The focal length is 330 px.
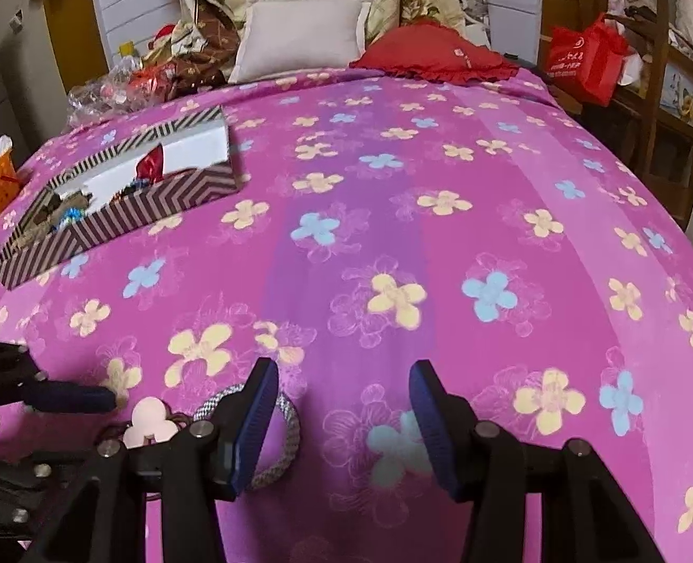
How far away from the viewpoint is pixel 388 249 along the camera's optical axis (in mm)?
224

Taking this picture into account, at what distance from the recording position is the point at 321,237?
238 millimetres

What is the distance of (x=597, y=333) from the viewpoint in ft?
0.536

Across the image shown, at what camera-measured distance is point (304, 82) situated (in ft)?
1.748

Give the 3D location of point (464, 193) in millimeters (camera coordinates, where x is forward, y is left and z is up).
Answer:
(270, -106, 79)

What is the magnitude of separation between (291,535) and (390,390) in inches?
3.41

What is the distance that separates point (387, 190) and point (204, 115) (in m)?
0.324

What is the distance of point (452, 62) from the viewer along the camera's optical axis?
0.544 metres

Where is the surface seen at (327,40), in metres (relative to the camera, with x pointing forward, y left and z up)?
(0.751, 0.052, 0.701)

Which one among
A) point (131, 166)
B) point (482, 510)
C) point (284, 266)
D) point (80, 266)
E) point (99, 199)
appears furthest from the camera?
point (131, 166)

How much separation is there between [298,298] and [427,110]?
0.380m

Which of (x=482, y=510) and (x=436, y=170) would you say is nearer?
(x=482, y=510)

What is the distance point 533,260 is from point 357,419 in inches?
6.63

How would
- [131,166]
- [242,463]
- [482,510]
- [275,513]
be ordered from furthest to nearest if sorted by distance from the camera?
[131,166]
[275,513]
[242,463]
[482,510]

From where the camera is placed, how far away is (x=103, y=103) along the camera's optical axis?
0.753m

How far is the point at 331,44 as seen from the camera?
75.3 cm

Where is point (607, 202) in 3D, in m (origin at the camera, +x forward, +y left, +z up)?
(0.264, -0.289, 0.088)

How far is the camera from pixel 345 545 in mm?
104

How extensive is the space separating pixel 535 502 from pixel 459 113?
1.578ft

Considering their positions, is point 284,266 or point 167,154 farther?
point 167,154

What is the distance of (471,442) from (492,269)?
0.157 metres

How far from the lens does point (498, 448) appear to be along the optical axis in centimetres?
6.6

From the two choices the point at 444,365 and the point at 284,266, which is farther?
the point at 284,266
